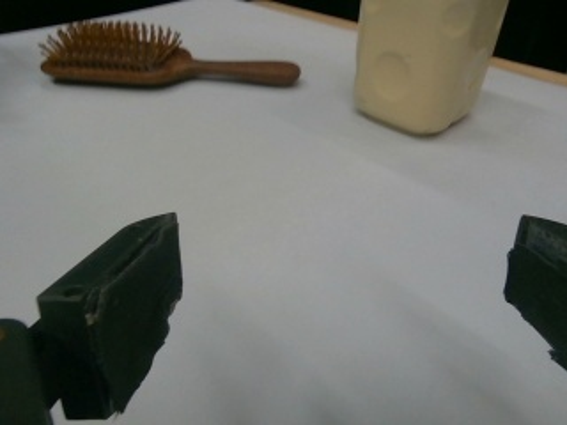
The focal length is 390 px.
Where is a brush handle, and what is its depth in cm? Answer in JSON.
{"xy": [270, 73], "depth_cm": 34.7}
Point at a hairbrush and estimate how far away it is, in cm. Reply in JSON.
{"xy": [107, 52], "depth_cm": 34.7}
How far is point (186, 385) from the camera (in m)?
0.147
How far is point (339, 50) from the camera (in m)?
0.439
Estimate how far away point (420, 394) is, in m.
0.145
